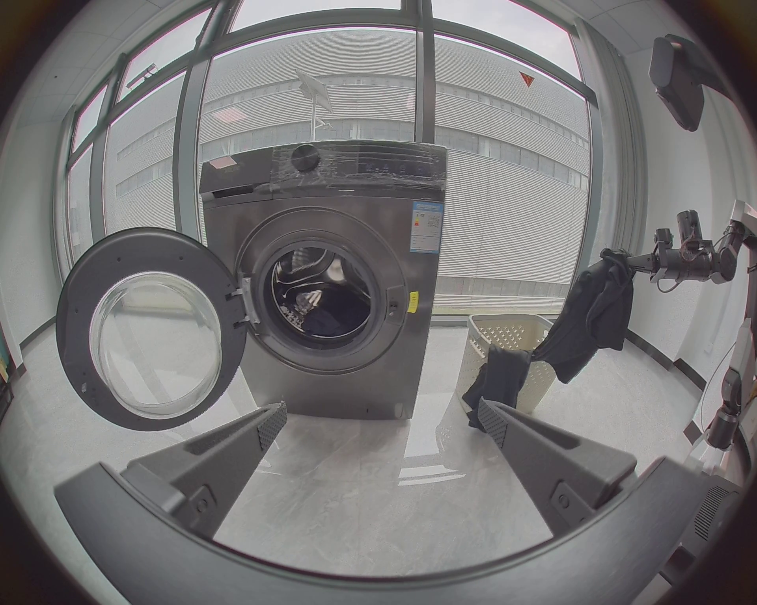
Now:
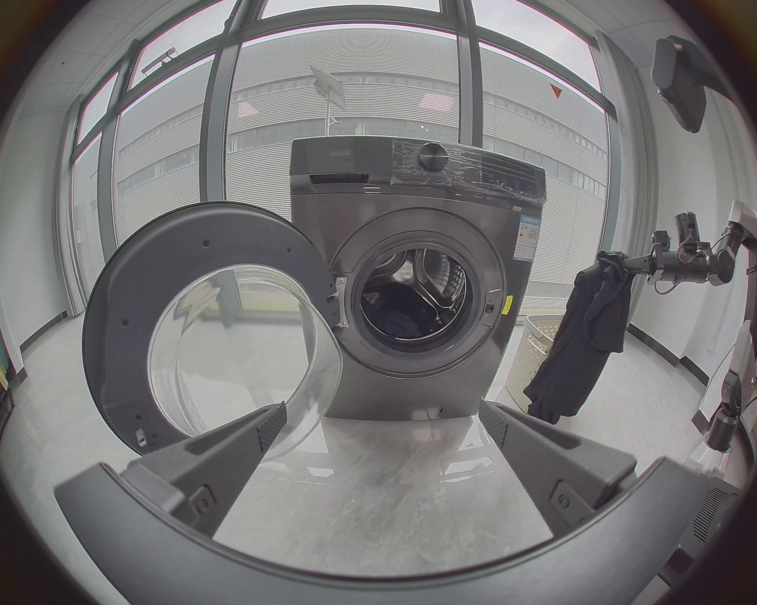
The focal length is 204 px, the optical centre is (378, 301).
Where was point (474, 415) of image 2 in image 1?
[410, 418]
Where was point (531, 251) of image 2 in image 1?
[434, 241]
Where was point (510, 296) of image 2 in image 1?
[414, 292]
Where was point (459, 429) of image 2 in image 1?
[390, 432]
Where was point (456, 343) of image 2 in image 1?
[363, 342]
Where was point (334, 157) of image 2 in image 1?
[228, 174]
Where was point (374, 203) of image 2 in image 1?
[260, 209]
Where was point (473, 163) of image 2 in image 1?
[349, 156]
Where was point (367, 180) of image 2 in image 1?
[253, 190]
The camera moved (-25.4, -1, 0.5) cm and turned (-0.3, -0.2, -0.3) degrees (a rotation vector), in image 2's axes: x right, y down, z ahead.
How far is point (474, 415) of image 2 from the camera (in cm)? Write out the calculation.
In image 1: (410, 418)
Lens distortion: too large to triangulate
Estimated depth ≈ 68.4 cm
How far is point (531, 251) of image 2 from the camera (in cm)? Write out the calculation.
In image 1: (434, 241)
Lens distortion: too large to triangulate
Estimated depth ≈ 42.5 cm
